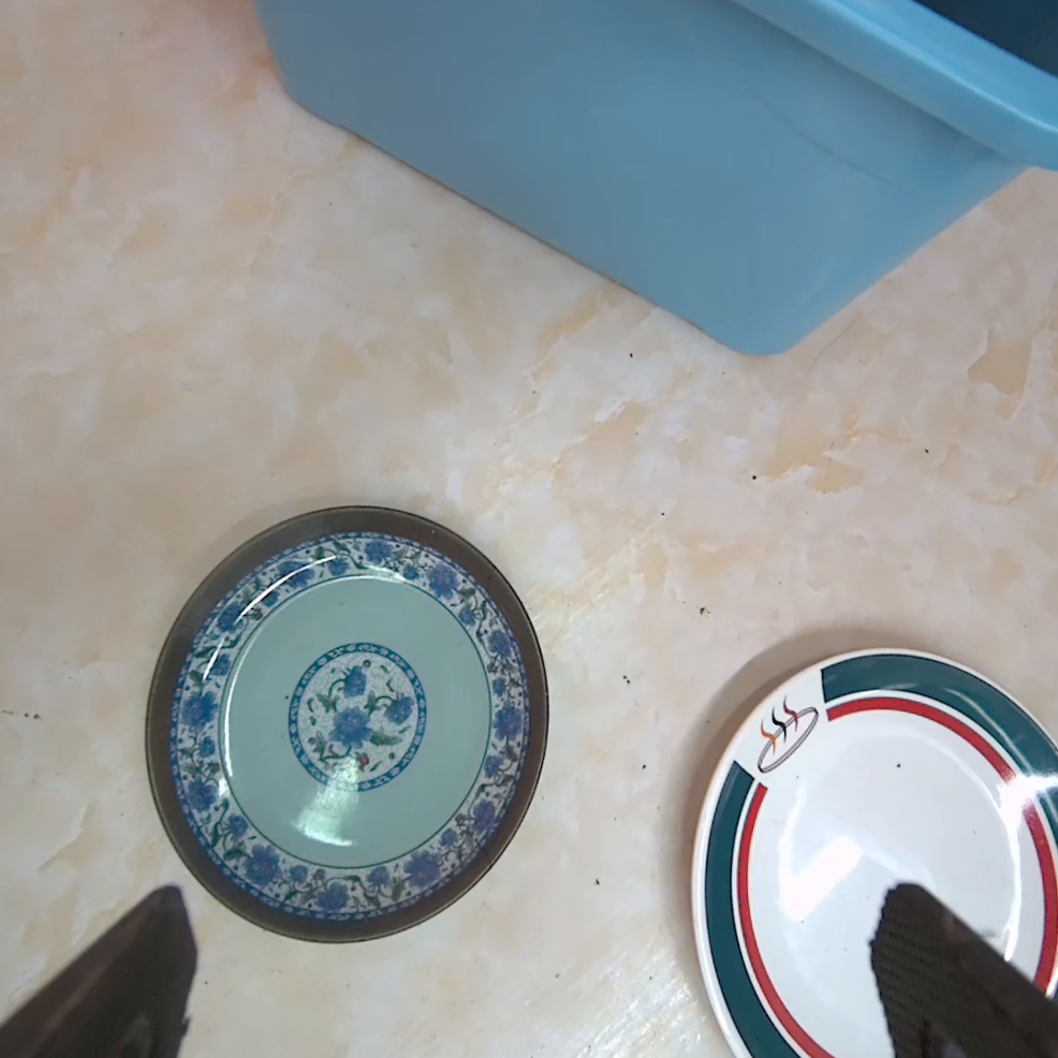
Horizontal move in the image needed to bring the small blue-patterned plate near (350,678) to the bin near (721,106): right.
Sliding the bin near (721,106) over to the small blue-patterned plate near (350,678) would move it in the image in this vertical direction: down.
